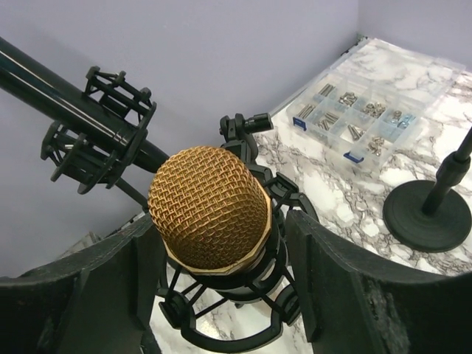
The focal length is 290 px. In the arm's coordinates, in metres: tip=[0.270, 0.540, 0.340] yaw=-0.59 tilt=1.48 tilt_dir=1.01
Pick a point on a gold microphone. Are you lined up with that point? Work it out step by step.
Gold microphone: at (210, 212)
Spot straight below the gripper: (226, 216)
Error right in the image ≈ 0.006 m (measured in the arm's xy plane; from this camera angle, the point appears left of the landing spot)
Error up in the image ≈ -0.019 m
Image right, in the arm's axes = (cos(yaw), sin(yaw)) = (cos(-0.59), sin(-0.59)) = (0.831, -0.556)
Image up, in the arm's axes = (-sin(yaw), cos(yaw)) = (0.556, 0.831)
Move = error right × image right + error up × image up = 0.006 × (0.831, -0.556) + (-0.019) × (0.556, 0.831) = (-0.006, -0.019) m
Target = tip + move = (0.270, 0.540) + (-0.006, -0.019) = (0.264, 0.521) m
Length of the move = √((-0.006)² + (-0.019)²) = 0.01992 m
Lined up (within 0.02 m)? 0.01992 < 0.02, so yes
